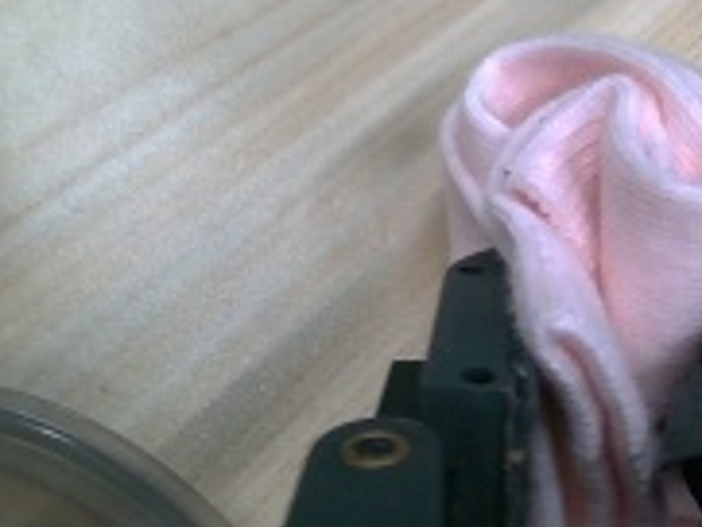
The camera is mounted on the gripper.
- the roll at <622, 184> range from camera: 84 millimeters
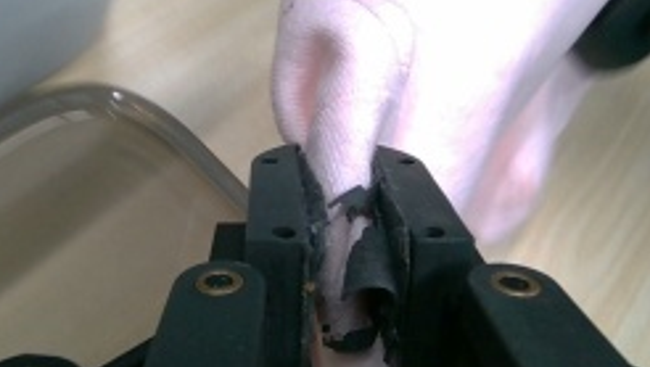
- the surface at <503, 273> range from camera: 74 millimeters
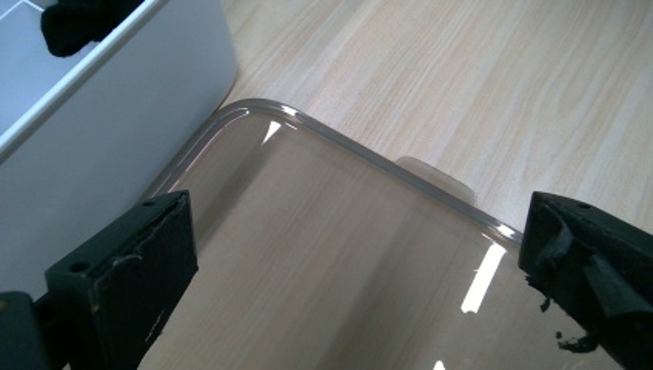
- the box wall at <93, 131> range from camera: 120 millimeters
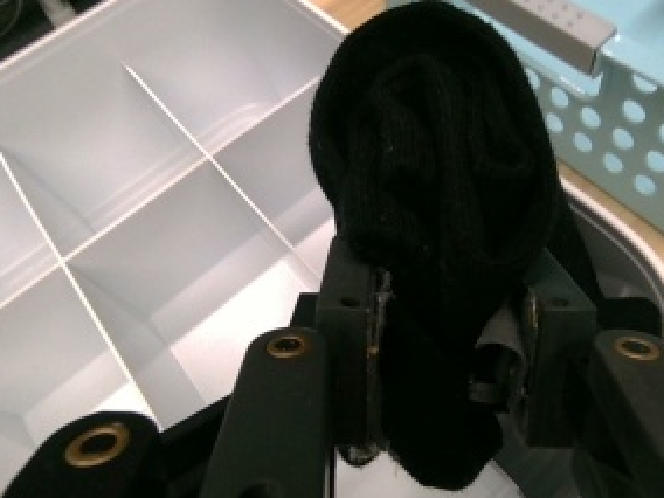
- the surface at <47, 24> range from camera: 1275 millimeters
